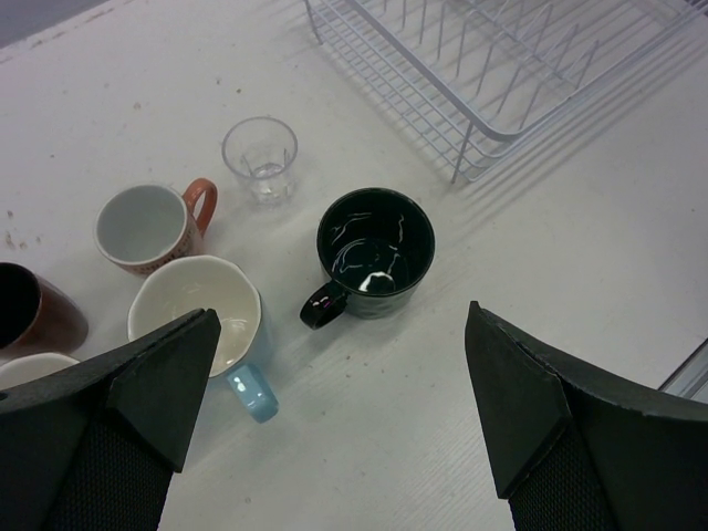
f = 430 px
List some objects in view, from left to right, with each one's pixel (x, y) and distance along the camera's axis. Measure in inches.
white cup: [17, 372], 10.0 in
dark brown mug: [37, 316], 11.5 in
white mug with brown handle: [143, 228], 13.2 in
light blue mug: [183, 285], 11.2 in
clear glass cup: [261, 152], 16.0 in
dark green mug: [375, 247], 15.8 in
white wire dish rack: [472, 79], 19.0 in

